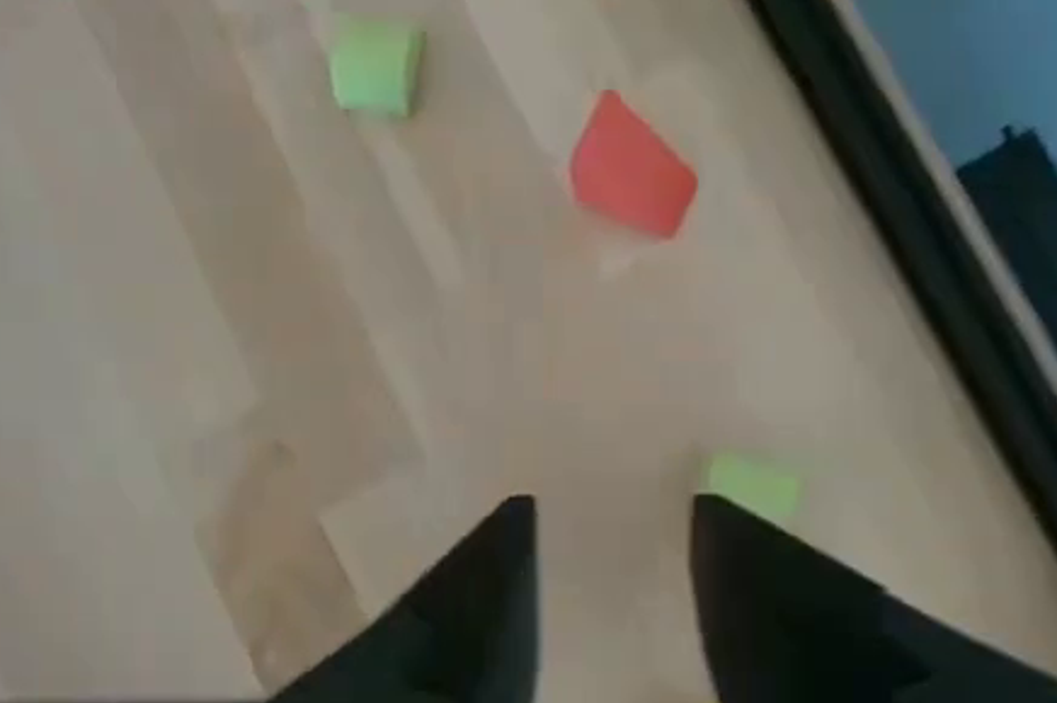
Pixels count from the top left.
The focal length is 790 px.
**Question:** If the camera image were flipped horizontally, on which side of the green block at (x=374, y=66) would the red block at (x=631, y=178) appear, right or left?
**Answer:** Left.

**Question:** Project the centers of the red block at (x=631, y=178) and the green block at (x=374, y=66) onto the image's horizontal axis. Which end of the resulting interval, right or left, comes from the red block at (x=631, y=178)?
**Answer:** Right.

